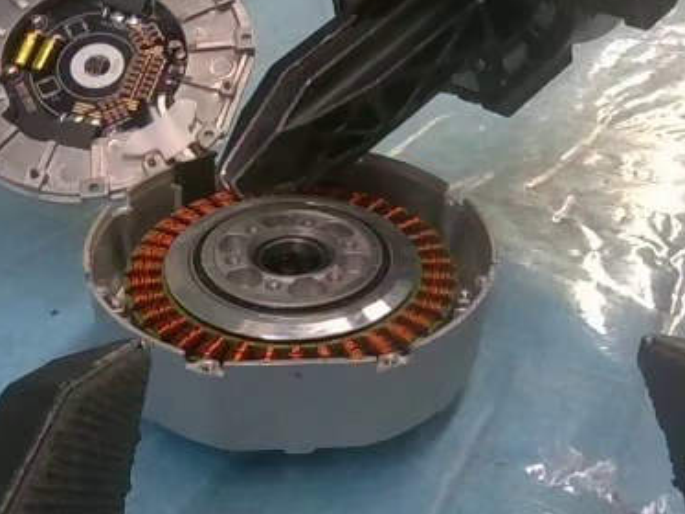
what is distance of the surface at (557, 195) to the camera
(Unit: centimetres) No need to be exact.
26
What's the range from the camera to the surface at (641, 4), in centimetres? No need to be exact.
15
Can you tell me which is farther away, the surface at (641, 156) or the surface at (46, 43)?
surface at (641, 156)
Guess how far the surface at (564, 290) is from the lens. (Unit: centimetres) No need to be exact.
21
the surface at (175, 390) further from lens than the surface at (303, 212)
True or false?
False
